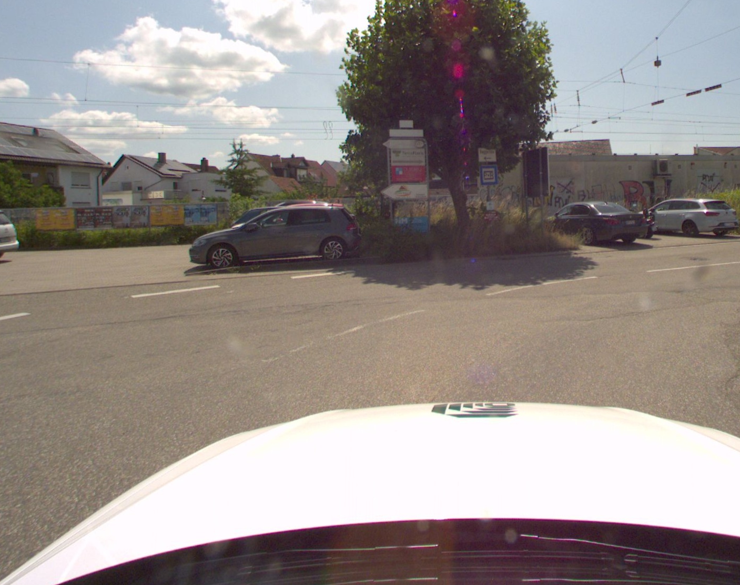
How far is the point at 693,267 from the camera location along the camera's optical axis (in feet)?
33.6

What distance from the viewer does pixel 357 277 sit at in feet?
37.0

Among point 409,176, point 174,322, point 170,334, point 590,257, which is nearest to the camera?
point 170,334

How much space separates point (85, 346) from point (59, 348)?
30cm

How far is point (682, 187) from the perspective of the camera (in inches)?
899

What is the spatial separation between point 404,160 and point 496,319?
8.75m

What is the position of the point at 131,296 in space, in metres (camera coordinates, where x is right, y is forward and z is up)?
(-4.25, 10.53, 0.01)

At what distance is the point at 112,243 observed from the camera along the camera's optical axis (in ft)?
72.1

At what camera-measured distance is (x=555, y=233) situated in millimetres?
14645

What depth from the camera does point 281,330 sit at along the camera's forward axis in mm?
7068

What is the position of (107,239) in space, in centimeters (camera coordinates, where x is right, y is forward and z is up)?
(-1000, 2227, 221)

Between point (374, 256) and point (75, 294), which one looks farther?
point (374, 256)

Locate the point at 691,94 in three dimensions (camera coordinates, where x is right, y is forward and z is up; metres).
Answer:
(15.95, 21.85, 9.52)

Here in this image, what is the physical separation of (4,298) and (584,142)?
209 feet

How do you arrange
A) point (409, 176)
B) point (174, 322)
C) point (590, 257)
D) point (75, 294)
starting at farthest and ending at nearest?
point (409, 176), point (590, 257), point (75, 294), point (174, 322)

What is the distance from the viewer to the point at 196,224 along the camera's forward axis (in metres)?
22.9

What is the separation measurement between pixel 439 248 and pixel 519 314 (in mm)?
6872

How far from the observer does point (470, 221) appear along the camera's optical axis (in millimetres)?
16060

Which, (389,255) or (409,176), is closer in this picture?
(389,255)

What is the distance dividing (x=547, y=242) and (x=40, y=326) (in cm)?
1177

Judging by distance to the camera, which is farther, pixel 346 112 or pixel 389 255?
pixel 346 112

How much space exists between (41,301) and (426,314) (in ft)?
23.8

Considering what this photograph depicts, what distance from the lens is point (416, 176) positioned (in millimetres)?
14727
